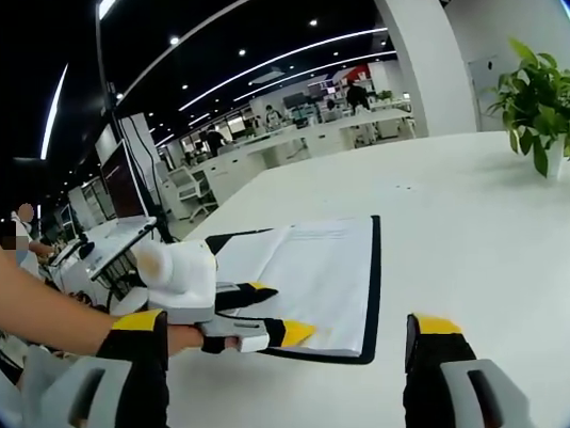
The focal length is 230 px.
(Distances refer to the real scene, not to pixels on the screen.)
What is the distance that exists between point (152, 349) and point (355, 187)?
634 mm

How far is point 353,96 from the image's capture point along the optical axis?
3910mm

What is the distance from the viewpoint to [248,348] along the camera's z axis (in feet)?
0.650

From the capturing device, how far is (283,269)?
1.251 ft

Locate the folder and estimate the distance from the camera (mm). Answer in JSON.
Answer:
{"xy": [332, 263], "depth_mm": 354}

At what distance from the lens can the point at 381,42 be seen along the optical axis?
453.0cm

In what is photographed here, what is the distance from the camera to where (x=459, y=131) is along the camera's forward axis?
199.0cm

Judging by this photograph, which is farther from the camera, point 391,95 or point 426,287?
point 391,95

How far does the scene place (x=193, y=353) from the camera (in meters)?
0.269

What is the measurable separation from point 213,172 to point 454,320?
2.947 metres

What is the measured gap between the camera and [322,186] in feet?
2.383

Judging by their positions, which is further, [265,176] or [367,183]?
[265,176]

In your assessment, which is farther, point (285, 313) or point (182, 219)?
point (182, 219)

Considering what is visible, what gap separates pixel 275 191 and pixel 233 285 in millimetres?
591

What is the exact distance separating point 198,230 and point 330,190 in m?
0.468

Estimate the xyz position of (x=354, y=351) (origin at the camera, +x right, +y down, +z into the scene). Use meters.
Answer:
(0.075, 0.148, 0.202)

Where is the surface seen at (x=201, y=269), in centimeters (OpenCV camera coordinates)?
(-7.4, 4.9, 18.5)

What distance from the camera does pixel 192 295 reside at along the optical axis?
0.174 m
